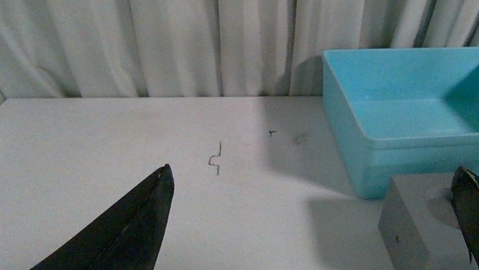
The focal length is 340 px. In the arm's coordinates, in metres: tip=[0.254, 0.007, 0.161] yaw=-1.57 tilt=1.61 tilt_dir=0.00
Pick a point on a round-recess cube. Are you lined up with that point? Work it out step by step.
Round-recess cube: pixel (425, 242)
Spot straight below the gripper: below the image
Gap right in the image ~ 0.124 m
Gap up in the image ~ 0.114 m
Image right, in the arm's axes = (cos(yaw), sin(yaw)) = (cos(-1.57), sin(-1.57)) = (0.001, -1.000)
Image up, in the arm's axes = (-sin(yaw), cos(yaw)) = (1.000, 0.001)
Move = gap right * image right + gap up * image up = 0.124 * (0.001, -1.000) + 0.114 * (1.000, 0.001) = (0.114, -0.124) m
Target = tip + move = (0.254, 0.007) + (0.114, -0.124) = (0.368, -0.117) m
Length of the move = sqrt(0.114**2 + (-0.124)**2) = 0.168 m
Lined up (within 0.02 m)? 0.168 >= 0.02, so no
